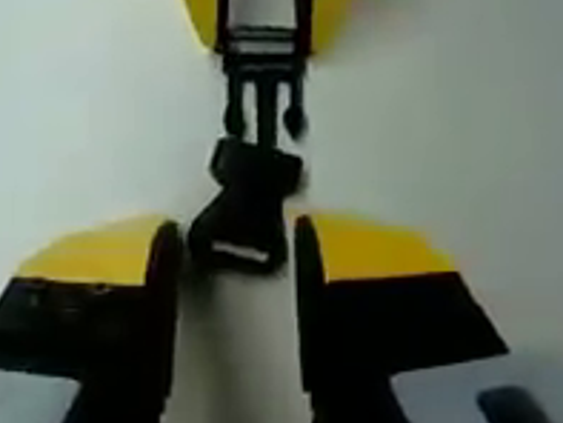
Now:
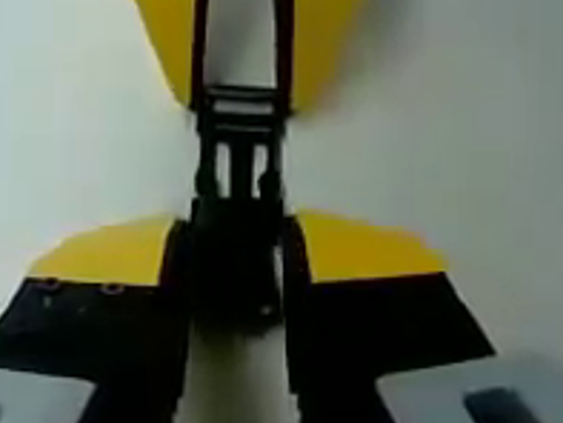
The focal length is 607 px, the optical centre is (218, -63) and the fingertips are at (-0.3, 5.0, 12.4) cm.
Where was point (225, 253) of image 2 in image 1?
[249, 189]
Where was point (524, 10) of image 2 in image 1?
out of view
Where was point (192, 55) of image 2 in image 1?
out of view
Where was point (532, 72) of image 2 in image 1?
[540, 29]
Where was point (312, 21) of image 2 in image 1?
out of view
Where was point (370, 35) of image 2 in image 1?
out of view
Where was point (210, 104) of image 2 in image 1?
[234, 46]
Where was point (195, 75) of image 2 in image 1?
[220, 19]
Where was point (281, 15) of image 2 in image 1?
out of view
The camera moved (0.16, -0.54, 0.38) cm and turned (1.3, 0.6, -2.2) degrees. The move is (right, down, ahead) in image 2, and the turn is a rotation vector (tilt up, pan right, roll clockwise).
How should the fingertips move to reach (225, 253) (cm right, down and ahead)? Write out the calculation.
Match in image 1: (249, 189)
Lens distortion: too large to triangulate
Depth ≈ 11.3 cm
Right of the camera ≈ 0.1 cm
Down from the camera ≈ 6.5 cm
From the fingertips = (right, down, depth) - fingertips = (0.1, 6.5, 11.3) - (-0.3, 5.0, 12.4) = (0.4, 1.5, -1.1) cm
Would closing now pinch that exact spot? maybe
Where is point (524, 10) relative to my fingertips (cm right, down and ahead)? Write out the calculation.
Match in image 1: out of view, so can't triangulate
Depth ≈ 16.9 cm
Right of the camera ≈ 9.4 cm
Down from the camera ≈ 2.2 cm
From the fingertips = (right, down, depth) - fingertips = (9.4, 2.2, 16.9) - (-0.3, 5.0, 12.4) = (9.7, -2.8, 4.5) cm
Would closing now pinch that exact spot? no
